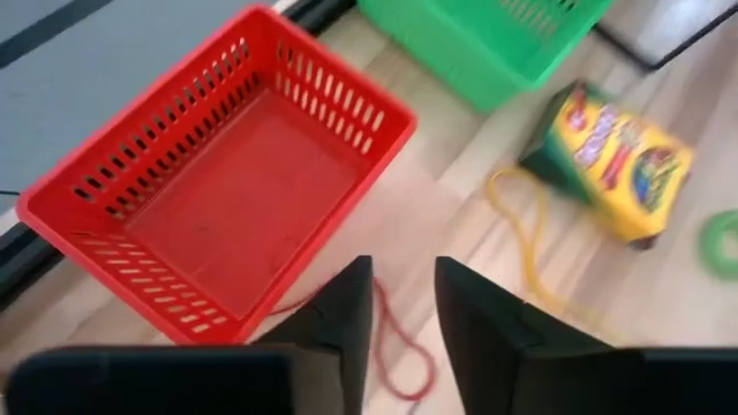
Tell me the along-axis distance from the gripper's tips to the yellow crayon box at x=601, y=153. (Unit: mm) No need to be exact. 147
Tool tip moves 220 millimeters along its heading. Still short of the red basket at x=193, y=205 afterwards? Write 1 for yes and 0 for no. 0
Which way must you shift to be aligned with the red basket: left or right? left
